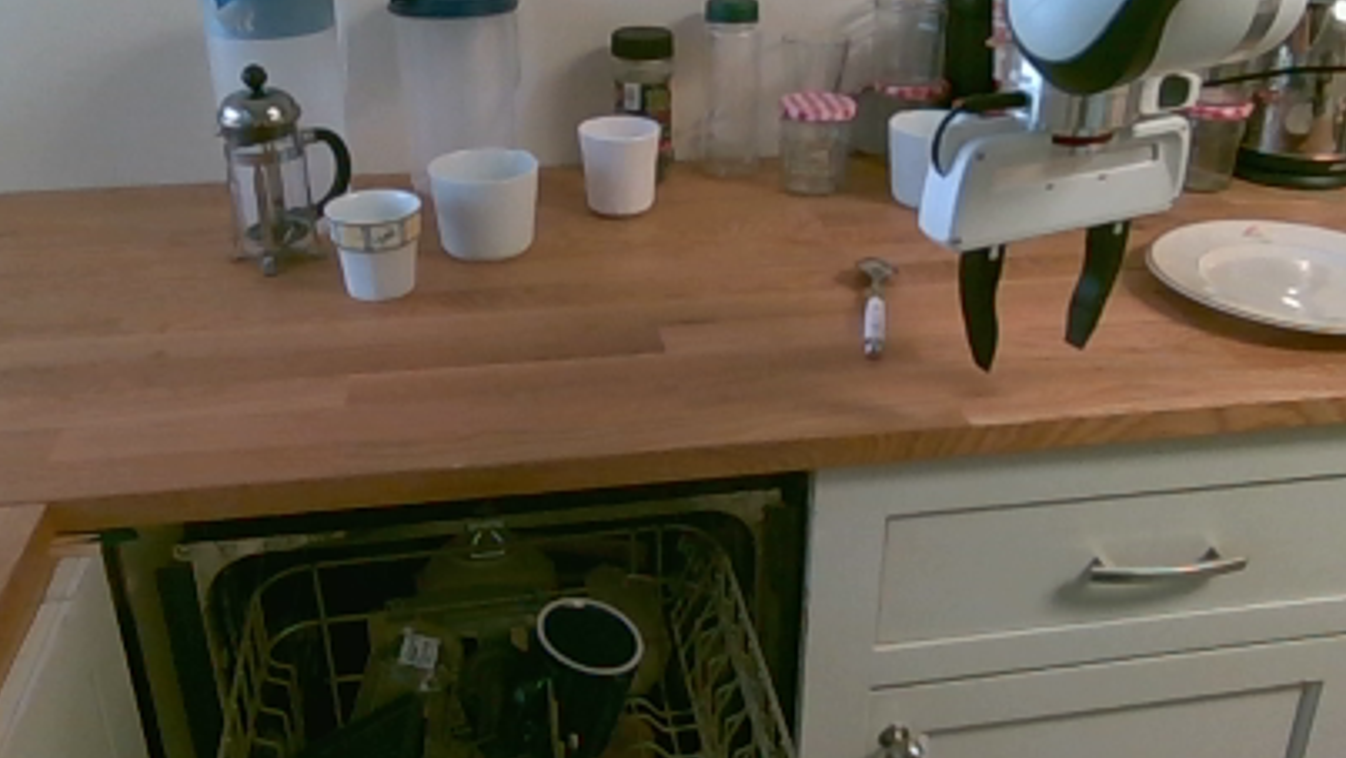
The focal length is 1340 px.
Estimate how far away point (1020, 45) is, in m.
0.72
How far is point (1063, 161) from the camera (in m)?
0.86
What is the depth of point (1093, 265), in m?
0.93
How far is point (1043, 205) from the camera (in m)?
0.87
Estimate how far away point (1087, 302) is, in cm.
93.8
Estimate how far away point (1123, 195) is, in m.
0.89
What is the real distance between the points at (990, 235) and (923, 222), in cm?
4.3
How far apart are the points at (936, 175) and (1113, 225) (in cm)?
15.4
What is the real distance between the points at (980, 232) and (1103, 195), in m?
0.10
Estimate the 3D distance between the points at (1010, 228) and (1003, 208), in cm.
1.6
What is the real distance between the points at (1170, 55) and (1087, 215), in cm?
19.8
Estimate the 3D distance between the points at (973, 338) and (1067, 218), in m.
0.10
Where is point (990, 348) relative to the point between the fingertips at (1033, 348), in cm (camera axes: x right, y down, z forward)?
-3.9, -0.1, -3.4
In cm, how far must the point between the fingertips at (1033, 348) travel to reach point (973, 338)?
5.4
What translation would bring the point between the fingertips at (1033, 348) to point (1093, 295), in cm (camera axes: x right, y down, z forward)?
3.9, -3.7, -0.8
